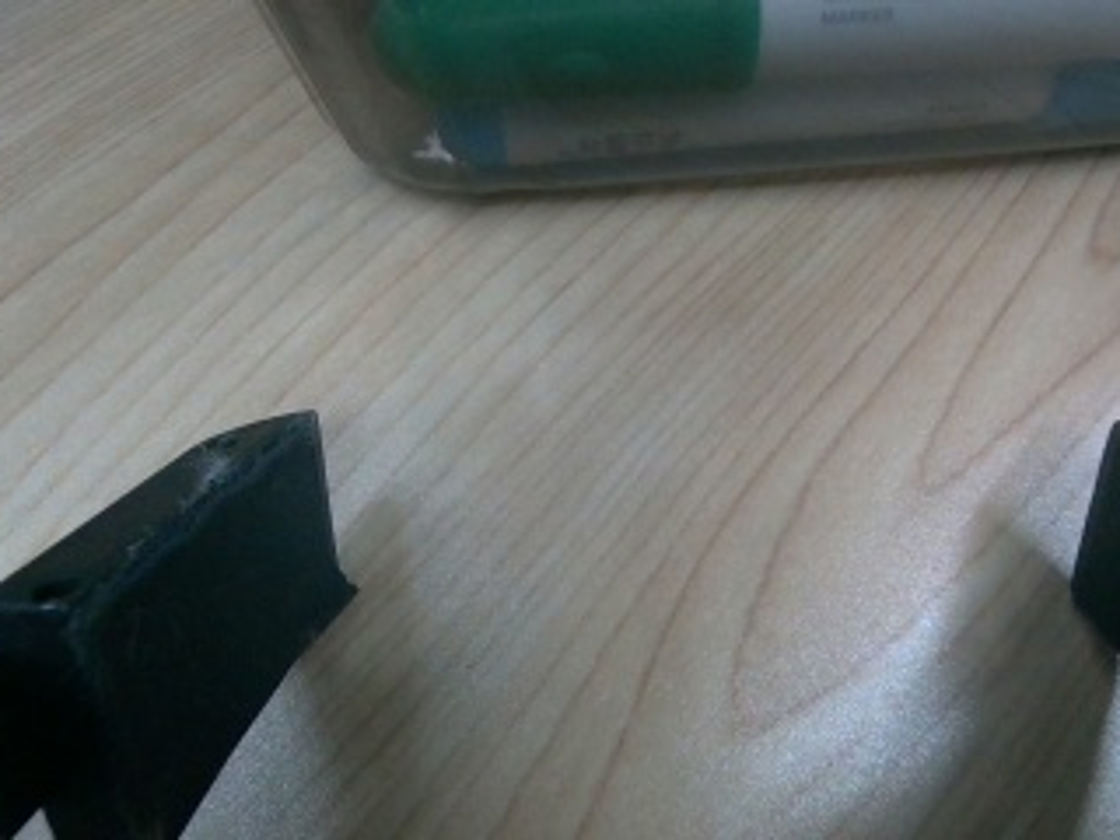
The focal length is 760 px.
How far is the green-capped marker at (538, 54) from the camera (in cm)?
9.8
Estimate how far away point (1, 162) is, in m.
0.125
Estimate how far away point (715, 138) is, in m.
0.113
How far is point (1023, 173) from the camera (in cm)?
12.8
